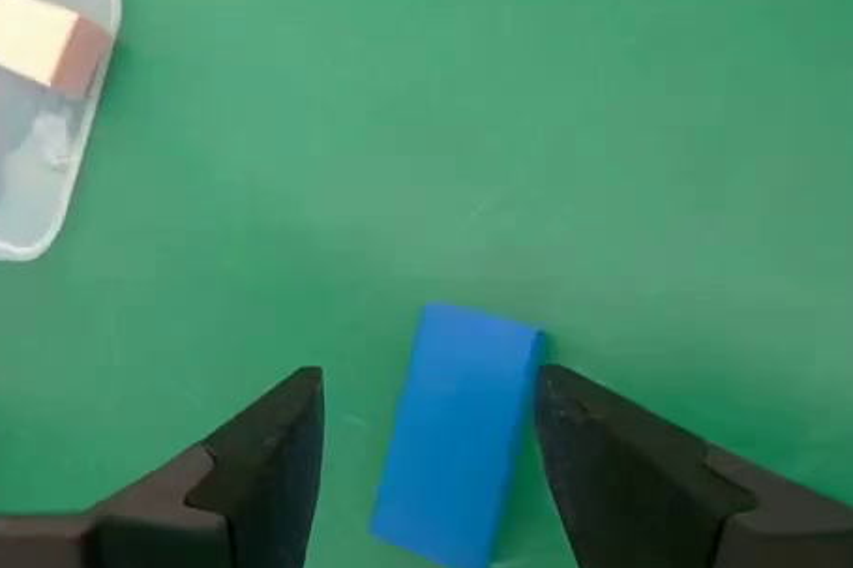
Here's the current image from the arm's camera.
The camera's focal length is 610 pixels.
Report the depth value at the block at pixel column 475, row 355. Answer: 148 millimetres
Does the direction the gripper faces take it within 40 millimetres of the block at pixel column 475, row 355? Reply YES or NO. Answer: YES
